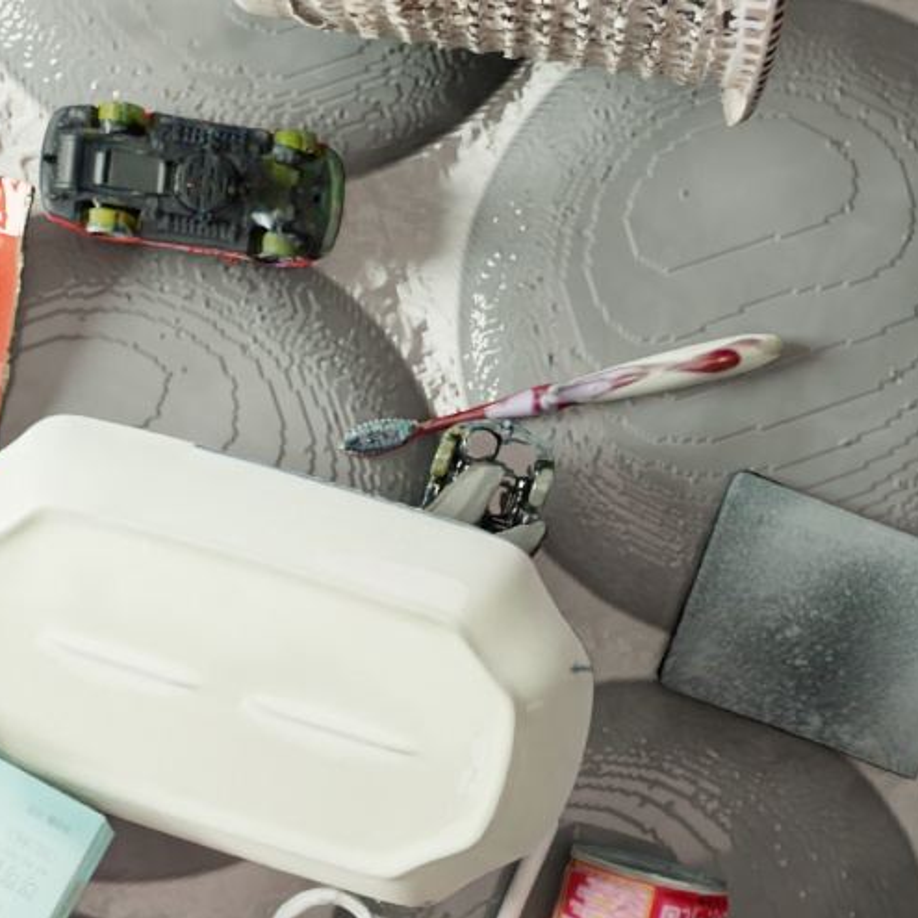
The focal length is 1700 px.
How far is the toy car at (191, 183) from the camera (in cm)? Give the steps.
Edge pixels: (40, 160), (344, 206)
True span across the view ≈ 12.0 cm
Span in pixels = √((344 − 40)² + (206 − 160)²) = 307 px
Depth = focal length × true span ÷ span in pixels = 1700 × 12.0 ÷ 307 = 66.4 cm
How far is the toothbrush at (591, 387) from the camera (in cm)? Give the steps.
Edge pixels: (342, 448), (784, 342)
True span across the view ≈ 18.6 cm
Span in pixels = √((784 − 342)² + (448 − 342)²) = 455 px
Depth = focal length × true span ÷ span in pixels = 1700 × 18.6 ÷ 455 = 69.5 cm
